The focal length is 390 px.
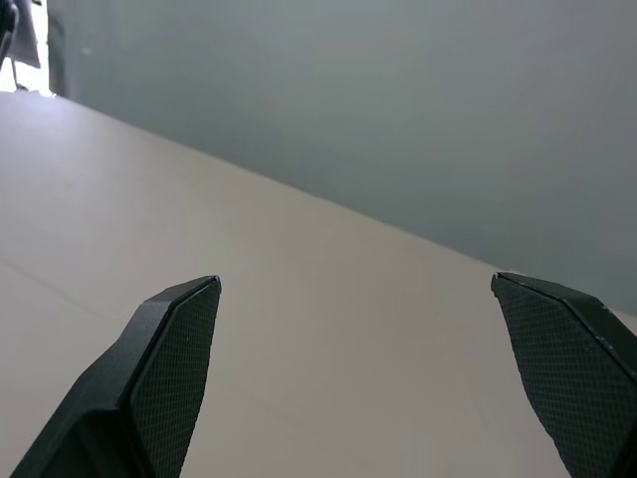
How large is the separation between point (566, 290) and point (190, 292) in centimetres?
8.0

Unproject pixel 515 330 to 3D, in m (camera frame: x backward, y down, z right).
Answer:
(-0.094, 0.022, 0.049)

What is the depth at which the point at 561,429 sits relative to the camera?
76 mm

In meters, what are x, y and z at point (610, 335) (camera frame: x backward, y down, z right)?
(-0.067, 0.016, 0.051)

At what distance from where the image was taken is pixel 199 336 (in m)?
0.088

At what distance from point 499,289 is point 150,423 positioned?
0.086 meters

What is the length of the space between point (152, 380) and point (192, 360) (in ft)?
0.061

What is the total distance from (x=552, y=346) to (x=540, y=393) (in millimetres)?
12

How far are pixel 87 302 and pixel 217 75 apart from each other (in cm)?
64.6

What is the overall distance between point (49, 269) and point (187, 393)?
0.371 m

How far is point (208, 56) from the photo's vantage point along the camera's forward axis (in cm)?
84.1

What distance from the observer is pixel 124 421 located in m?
0.059

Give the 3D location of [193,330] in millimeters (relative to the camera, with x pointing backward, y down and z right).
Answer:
(-85, 20, -26)

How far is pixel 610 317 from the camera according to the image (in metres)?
0.071

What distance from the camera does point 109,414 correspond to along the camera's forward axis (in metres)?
0.057

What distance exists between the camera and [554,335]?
0.256 feet

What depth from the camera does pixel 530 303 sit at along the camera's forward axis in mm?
87

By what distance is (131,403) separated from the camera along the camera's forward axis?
0.059 m
